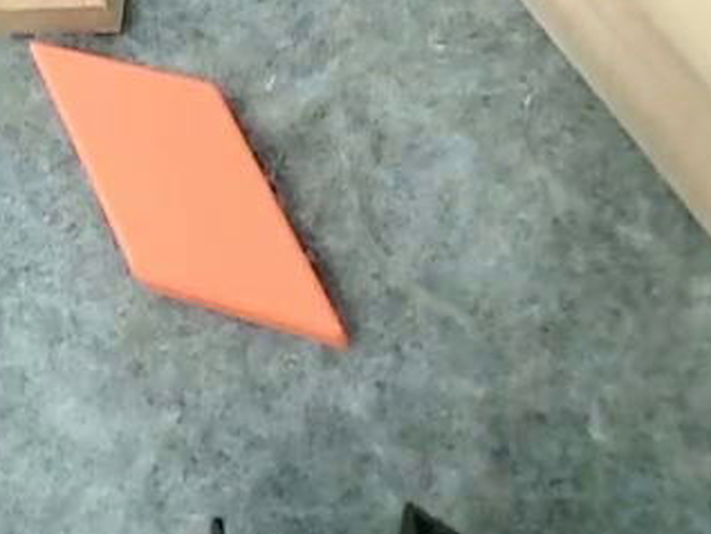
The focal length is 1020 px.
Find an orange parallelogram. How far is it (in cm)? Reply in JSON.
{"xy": [185, 187], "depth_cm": 16.8}
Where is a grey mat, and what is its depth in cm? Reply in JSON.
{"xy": [555, 434], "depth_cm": 15.9}
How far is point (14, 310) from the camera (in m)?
0.172
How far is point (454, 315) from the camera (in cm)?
16.4
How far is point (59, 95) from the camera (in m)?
0.173
